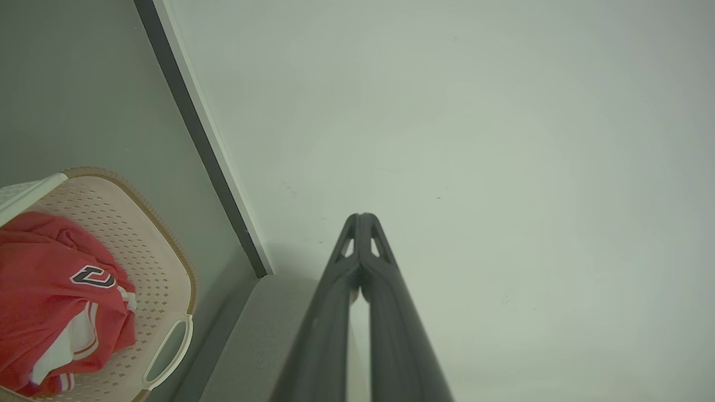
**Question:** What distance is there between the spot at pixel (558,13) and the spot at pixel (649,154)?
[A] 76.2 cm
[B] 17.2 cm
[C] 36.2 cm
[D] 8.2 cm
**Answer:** [C]

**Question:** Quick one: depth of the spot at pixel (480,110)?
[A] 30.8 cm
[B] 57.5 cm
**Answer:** [B]

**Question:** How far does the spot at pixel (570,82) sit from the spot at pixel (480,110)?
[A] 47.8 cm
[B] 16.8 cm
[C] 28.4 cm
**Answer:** [B]

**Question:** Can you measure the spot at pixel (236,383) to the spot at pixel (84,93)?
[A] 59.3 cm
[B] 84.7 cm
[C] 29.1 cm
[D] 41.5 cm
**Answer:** [A]

